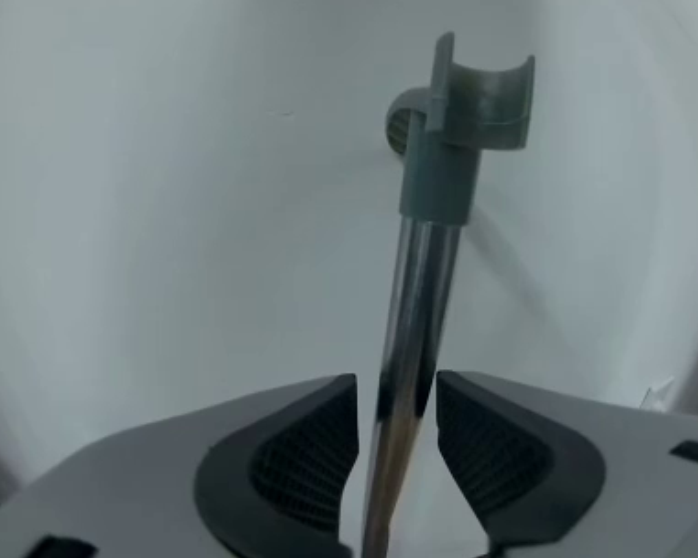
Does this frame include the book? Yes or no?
no
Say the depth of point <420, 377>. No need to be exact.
8 cm
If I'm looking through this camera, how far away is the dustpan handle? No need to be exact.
8 cm
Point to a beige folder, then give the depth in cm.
no beige folder in this image
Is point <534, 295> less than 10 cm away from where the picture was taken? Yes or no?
no
